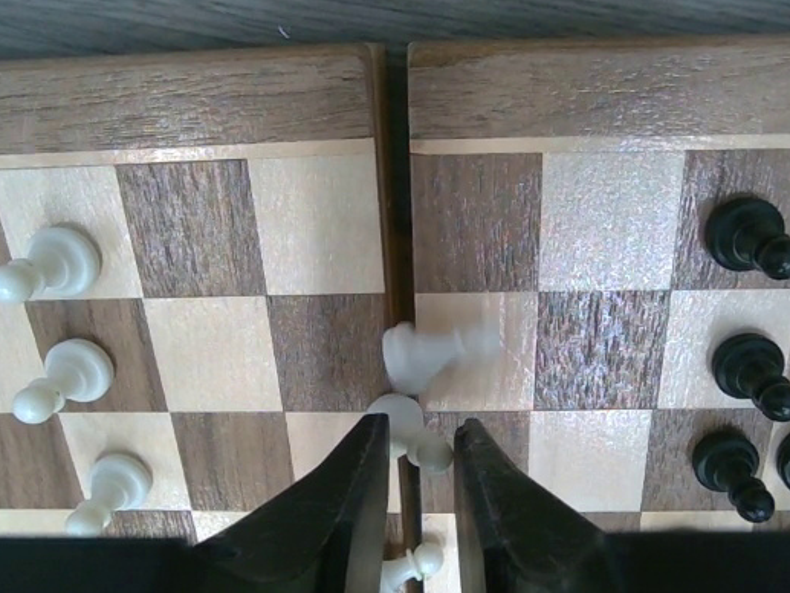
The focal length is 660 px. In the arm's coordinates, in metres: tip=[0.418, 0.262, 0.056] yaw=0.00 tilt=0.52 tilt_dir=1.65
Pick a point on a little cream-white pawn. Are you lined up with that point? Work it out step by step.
Little cream-white pawn: pixel (413, 442)
Where the gripper would land: (419, 406)
Gap right in the picture ≈ -0.001 m
Gap up in the picture ≈ -0.007 m
Picture right, in the arm's axes = (cos(yaw), sin(yaw)) = (cos(0.00), sin(0.00)) = (1.000, 0.000)
Picture up, in the arm's axes = (-sin(yaw), cos(yaw)) = (0.000, 1.000)
Move = gap right × picture right + gap up × picture up = -0.001 × (1.000, 0.000) + (-0.007) × (0.000, 1.000) = (-0.001, -0.007) m
Target = tip + move = (0.418, 0.262) + (-0.001, -0.007) = (0.417, 0.255) m
Distance to move = √((-0.001)² + (-0.007)²) = 0.007 m
Lined up (within 0.02 m)? 0.007 < 0.02, so yes
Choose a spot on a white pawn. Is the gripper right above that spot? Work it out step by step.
White pawn: pixel (58, 269)
Where the gripper would land: (419, 406)
Gap right in the picture ≈ -0.078 m
Gap up in the picture ≈ 0.035 m
Picture right, in the arm's axes = (cos(yaw), sin(yaw)) = (cos(0.00), sin(0.00)) = (1.000, 0.000)
Picture up, in the arm's axes = (-sin(yaw), cos(yaw)) = (0.000, 1.000)
Move = gap right × picture right + gap up × picture up = -0.078 × (1.000, 0.000) + 0.035 × (0.000, 1.000) = (-0.078, 0.035) m
Target = tip + move = (0.418, 0.262) + (-0.078, 0.035) = (0.340, 0.297) m
Distance to move = √((-0.078)² + 0.035²) = 0.085 m
Lined up (within 0.02 m)? 0.085 ≥ 0.02, so no
